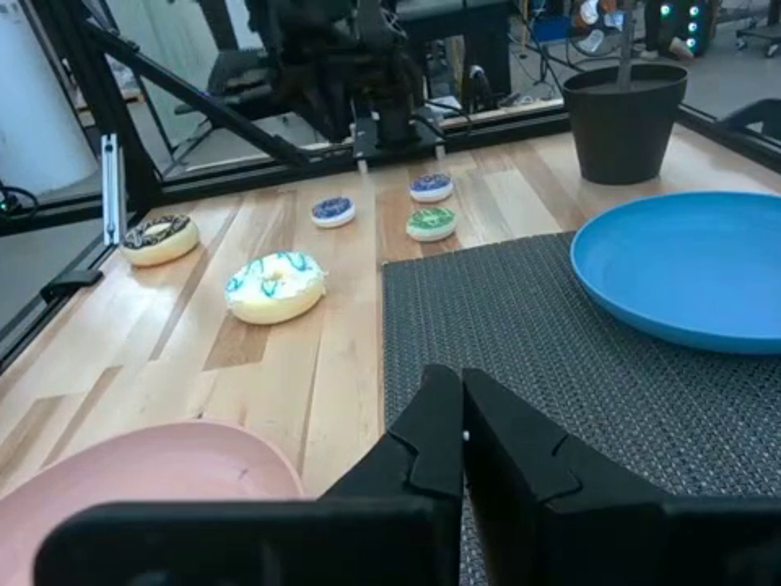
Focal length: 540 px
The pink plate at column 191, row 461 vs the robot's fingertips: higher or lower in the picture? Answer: Lower
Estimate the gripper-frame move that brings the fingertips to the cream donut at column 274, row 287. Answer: Left by 11.7 centimetres, down by 8.6 centimetres, forward by 30.7 centimetres
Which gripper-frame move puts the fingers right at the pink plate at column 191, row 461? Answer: Left by 13.4 centimetres, down by 13.7 centimetres, forward by 15.4 centimetres
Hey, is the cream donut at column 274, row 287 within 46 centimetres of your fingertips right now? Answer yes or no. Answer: Yes
